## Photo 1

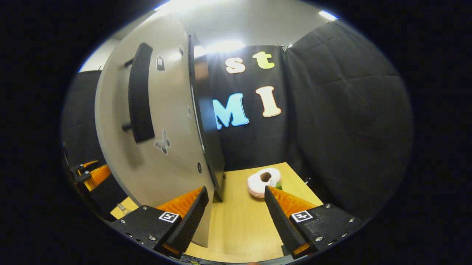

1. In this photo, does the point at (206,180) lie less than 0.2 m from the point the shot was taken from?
no
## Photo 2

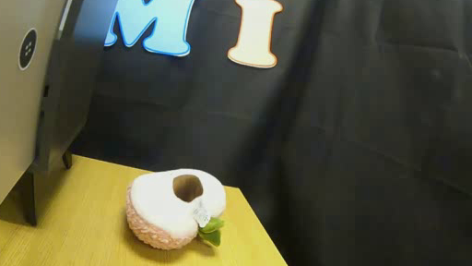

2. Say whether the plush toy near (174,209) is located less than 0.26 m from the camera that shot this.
no
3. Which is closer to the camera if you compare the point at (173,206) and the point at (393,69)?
the point at (173,206)
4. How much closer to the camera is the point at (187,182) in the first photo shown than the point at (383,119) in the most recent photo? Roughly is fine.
0.54 m
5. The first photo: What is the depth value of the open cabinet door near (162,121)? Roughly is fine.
0.18 m
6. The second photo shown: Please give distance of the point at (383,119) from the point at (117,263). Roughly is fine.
0.75 m
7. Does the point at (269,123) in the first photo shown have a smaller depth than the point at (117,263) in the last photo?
no
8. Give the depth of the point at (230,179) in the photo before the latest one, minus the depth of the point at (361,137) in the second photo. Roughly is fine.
-0.12 m
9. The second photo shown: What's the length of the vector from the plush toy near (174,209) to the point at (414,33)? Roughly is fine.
0.85 m
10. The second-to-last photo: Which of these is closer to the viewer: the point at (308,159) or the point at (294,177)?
the point at (294,177)
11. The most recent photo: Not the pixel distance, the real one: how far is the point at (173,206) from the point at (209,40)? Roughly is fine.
0.61 m
